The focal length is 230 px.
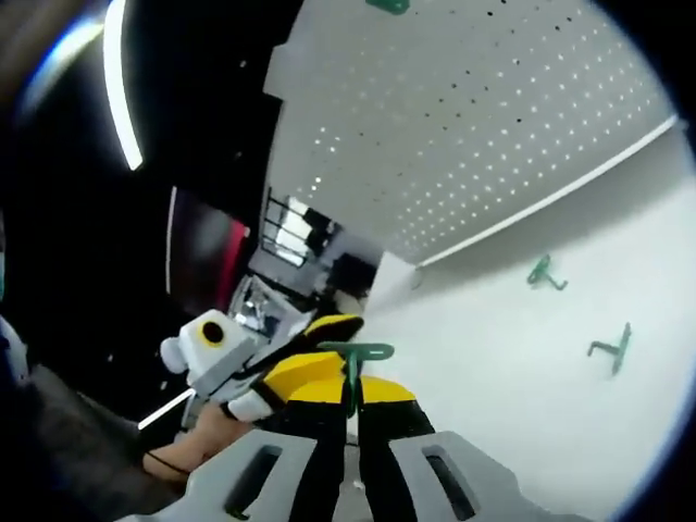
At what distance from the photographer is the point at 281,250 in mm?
5651

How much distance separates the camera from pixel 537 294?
205 mm

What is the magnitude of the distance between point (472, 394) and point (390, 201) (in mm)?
310

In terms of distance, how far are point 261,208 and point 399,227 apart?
18.060ft

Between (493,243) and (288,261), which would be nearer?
(493,243)

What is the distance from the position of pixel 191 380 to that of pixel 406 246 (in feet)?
1.390

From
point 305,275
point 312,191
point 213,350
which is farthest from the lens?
point 305,275

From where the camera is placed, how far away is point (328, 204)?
0.428 meters

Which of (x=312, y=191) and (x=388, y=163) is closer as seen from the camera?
(x=388, y=163)

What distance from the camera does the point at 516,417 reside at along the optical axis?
0.152 meters

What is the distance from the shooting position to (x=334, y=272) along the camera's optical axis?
277.8cm

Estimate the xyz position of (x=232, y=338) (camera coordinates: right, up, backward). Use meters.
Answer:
(-0.114, -0.066, -0.191)

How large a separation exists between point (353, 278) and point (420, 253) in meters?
2.322

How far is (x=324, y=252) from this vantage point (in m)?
2.937

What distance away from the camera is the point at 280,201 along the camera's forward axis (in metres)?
5.047

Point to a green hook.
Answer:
(352,370)

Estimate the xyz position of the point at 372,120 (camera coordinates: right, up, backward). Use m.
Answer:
(0.026, 0.186, -0.244)

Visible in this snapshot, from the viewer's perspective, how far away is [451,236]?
14.96 inches
